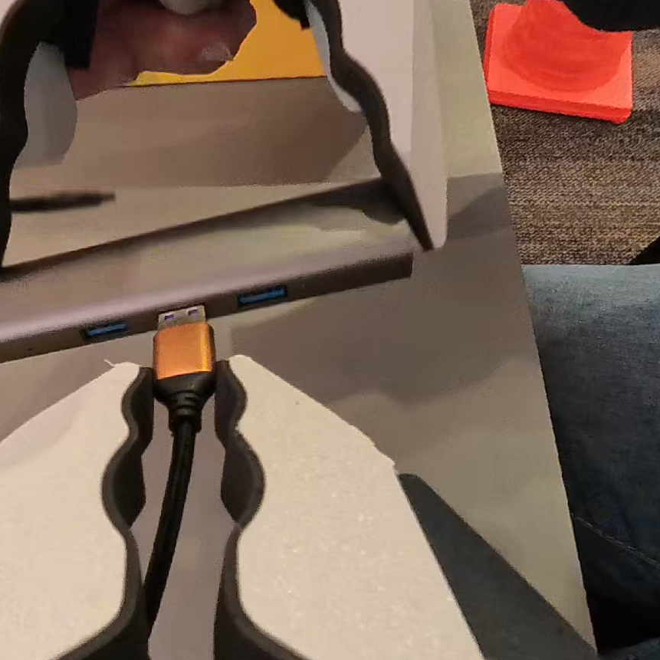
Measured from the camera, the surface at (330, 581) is 75 mm away.
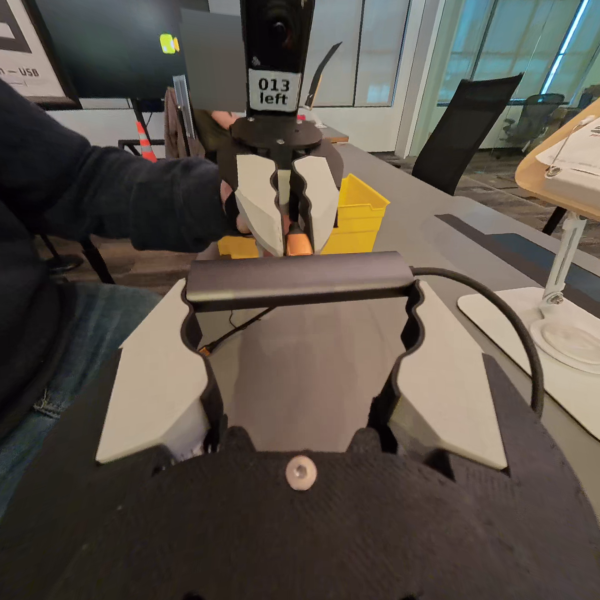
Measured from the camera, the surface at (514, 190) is 3058 mm away.
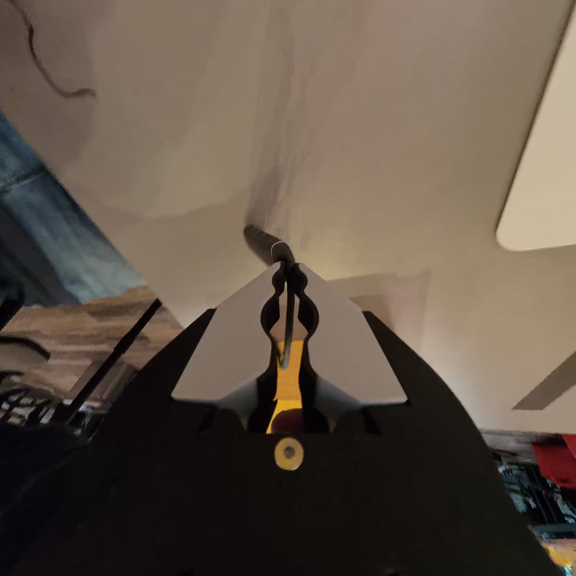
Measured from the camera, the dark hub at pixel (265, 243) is 179 mm away.
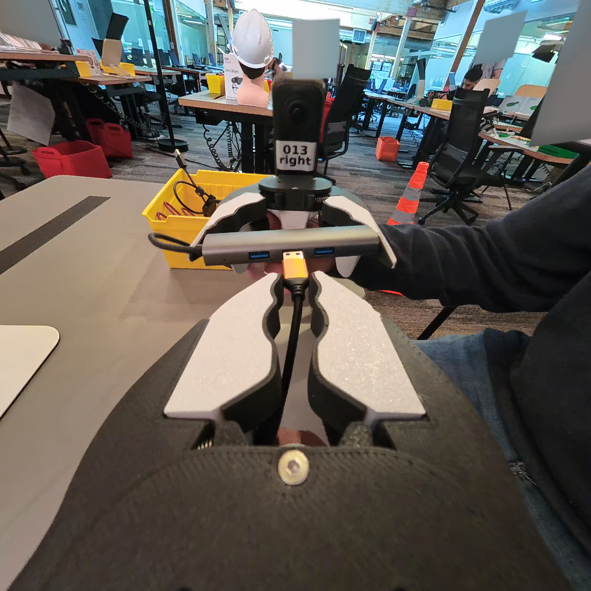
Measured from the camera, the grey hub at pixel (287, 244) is 152 mm away.
